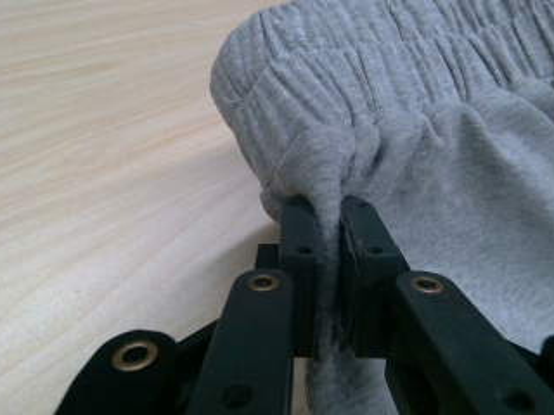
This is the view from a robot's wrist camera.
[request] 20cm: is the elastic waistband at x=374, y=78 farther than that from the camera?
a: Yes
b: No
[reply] b
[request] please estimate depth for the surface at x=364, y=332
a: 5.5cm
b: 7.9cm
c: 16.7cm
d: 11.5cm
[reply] b
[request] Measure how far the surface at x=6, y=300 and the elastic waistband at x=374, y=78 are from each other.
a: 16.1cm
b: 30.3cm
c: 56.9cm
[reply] a
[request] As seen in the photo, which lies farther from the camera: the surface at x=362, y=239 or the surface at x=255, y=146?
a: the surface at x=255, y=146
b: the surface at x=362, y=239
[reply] a
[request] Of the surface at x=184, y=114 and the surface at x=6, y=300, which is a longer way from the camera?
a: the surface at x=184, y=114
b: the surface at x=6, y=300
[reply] a
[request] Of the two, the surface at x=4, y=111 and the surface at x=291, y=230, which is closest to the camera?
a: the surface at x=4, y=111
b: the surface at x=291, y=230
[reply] b
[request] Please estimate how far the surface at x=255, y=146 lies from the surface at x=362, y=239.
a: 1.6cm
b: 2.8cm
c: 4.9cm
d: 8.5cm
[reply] c
